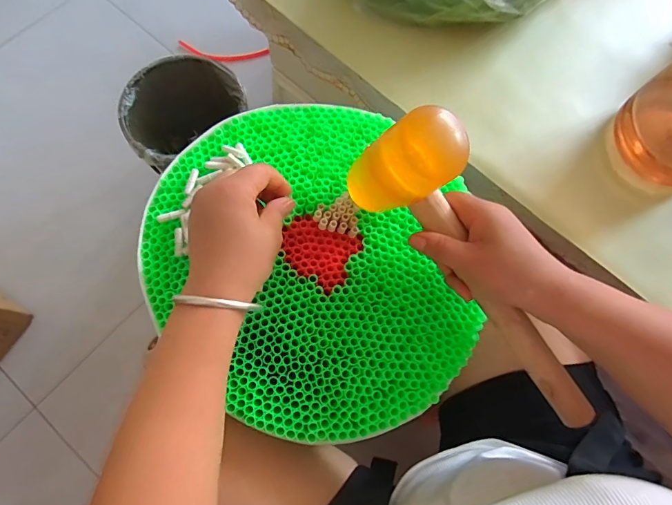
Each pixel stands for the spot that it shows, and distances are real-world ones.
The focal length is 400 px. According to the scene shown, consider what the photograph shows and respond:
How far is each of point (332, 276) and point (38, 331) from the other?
79.4 cm

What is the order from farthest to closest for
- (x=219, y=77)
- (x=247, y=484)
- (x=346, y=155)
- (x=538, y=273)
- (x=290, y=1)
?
(x=219, y=77), (x=290, y=1), (x=346, y=155), (x=247, y=484), (x=538, y=273)

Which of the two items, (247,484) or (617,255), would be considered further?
(617,255)

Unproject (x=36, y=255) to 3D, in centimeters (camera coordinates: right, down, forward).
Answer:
(-67.3, 0.8, 86.7)

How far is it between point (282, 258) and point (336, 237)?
0.058m

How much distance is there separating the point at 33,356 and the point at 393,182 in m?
0.898

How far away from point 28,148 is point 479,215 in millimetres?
1046

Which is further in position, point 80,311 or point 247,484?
point 80,311

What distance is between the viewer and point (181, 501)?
0.770ft

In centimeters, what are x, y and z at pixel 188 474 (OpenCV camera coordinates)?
(-9.3, 14.0, 24.3)

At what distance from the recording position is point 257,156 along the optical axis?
421mm

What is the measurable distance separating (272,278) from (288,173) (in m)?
0.113

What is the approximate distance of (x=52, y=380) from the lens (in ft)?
2.632

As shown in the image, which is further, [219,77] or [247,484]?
[219,77]

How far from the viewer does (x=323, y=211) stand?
15.46 inches

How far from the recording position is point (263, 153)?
42.2cm

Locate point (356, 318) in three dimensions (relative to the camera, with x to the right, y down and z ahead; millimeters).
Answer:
(18, 63, 378)

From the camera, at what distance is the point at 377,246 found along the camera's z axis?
400 mm

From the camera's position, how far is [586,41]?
0.553 metres

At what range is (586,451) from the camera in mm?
415

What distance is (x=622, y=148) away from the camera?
0.472 metres

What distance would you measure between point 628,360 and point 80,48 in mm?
1177

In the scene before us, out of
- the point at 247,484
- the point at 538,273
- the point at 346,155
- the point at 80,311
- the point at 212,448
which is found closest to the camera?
the point at 212,448
